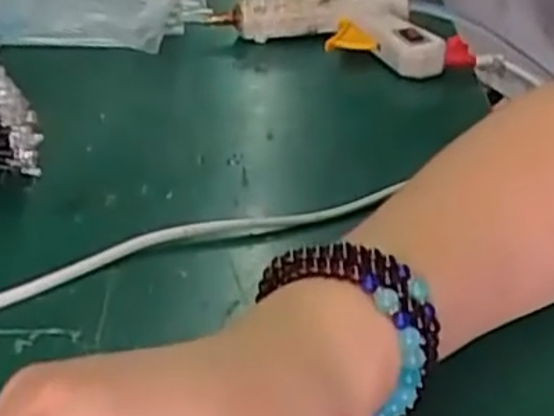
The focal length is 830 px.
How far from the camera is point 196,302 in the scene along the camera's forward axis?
33.0cm

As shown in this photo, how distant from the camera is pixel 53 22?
1.644ft

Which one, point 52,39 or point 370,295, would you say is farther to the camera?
point 52,39

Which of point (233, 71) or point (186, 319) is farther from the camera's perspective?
point (233, 71)

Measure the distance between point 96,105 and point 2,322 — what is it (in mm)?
174

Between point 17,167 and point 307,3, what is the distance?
23.6 centimetres

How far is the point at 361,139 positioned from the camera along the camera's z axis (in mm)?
521

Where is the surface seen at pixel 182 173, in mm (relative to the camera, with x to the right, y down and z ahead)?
(-46, -17, 411)

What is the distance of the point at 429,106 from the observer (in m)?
0.514

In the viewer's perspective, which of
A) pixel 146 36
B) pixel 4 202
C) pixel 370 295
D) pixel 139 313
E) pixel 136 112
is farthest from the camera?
pixel 146 36

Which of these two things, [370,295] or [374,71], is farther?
[374,71]

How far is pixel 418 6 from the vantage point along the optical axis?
0.563 metres

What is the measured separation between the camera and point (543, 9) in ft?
3.509

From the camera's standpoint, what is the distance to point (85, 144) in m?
0.430

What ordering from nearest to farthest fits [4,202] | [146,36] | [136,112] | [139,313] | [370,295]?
[370,295]
[139,313]
[4,202]
[136,112]
[146,36]

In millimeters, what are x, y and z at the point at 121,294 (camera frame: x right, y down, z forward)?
(-60, 33, 332)

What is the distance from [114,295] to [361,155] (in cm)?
23.6

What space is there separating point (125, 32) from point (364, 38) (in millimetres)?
147

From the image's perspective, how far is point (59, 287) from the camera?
332 millimetres

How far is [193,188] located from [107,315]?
0.304 feet

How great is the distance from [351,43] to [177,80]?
0.112 meters

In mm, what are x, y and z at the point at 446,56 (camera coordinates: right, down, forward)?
(104, -93, 499)

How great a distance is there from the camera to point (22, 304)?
0.326 m
